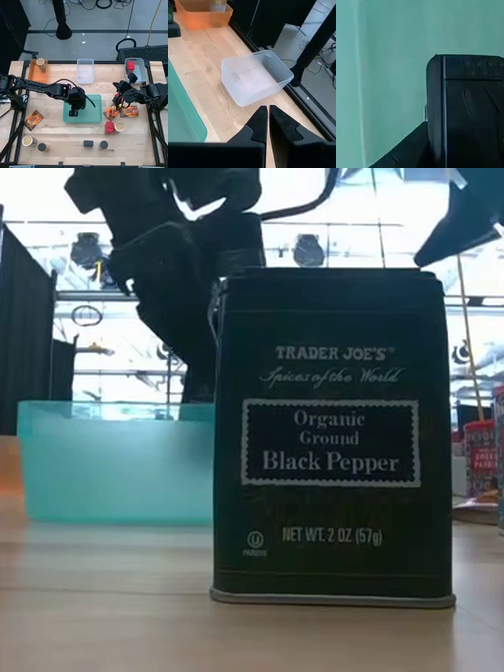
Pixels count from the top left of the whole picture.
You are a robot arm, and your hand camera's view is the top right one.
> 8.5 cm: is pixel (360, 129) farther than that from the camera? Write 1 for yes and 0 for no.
1
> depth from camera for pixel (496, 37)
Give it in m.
Approximately 0.200 m.
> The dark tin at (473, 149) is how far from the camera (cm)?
Estimated at 8.0 cm.
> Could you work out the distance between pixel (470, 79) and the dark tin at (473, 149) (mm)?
Estimated: 24 mm.
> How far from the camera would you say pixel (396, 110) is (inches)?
8.0 in.
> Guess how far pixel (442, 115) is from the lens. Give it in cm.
That's 8.3 cm.
